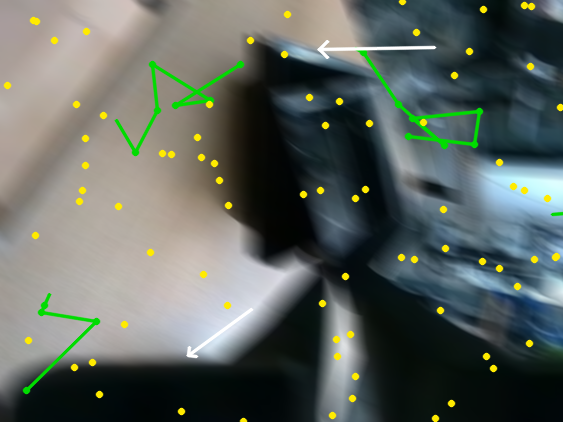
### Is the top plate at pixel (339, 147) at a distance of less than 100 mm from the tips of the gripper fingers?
Yes.

